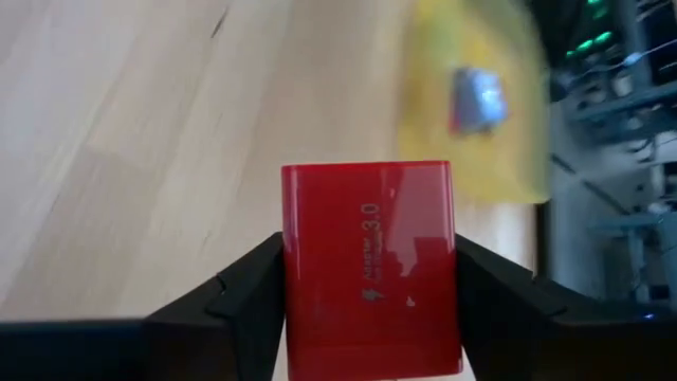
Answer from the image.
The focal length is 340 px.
Looking through the camera, the red block seen at x=369, y=264 is about 3.5 in away.
As for the surface at x=624, y=197 and the surface at x=403, y=144, the farther away is the surface at x=624, y=197.
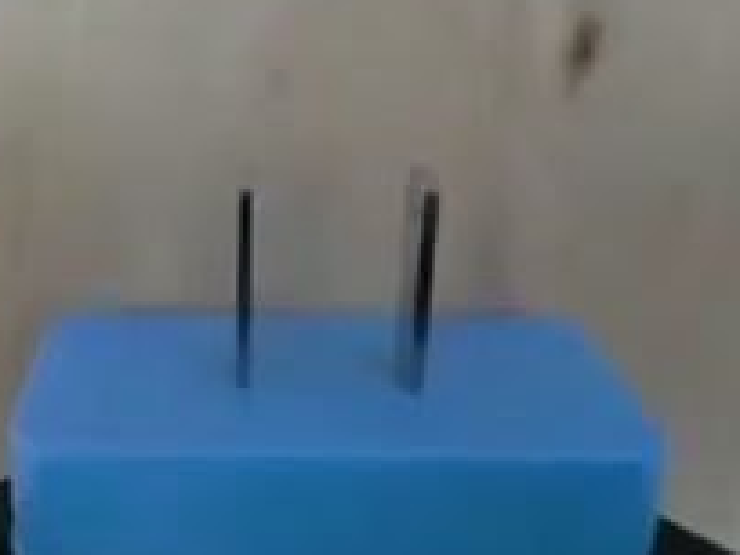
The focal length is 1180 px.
Looking through the camera, the surface at x=596, y=136 is about 4.0 in away.
As for the surface at x=107, y=462 and the surface at x=415, y=186, the farther away is the surface at x=415, y=186.
